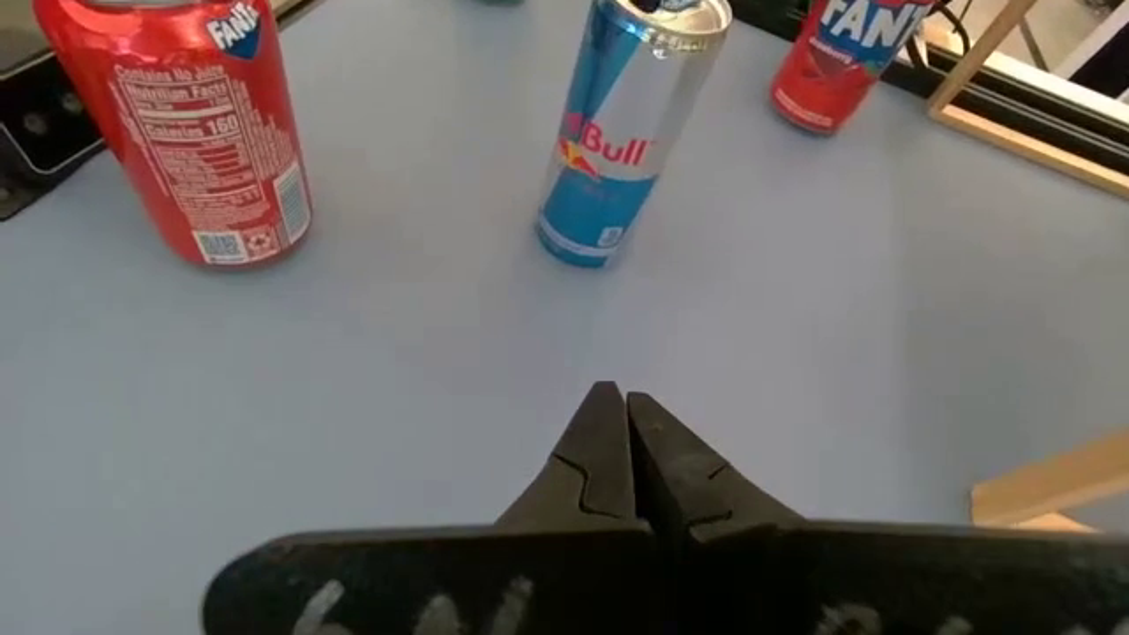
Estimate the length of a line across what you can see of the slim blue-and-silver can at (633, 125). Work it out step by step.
Real size ≈ 4.8 cm
Edge pixels: (568, 98), (672, 142)
Size in pixels = √((672 - 568)² + (142 - 98)²) = 113 px
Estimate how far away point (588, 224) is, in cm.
27.6
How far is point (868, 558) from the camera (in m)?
0.04
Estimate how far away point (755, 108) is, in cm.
44.1
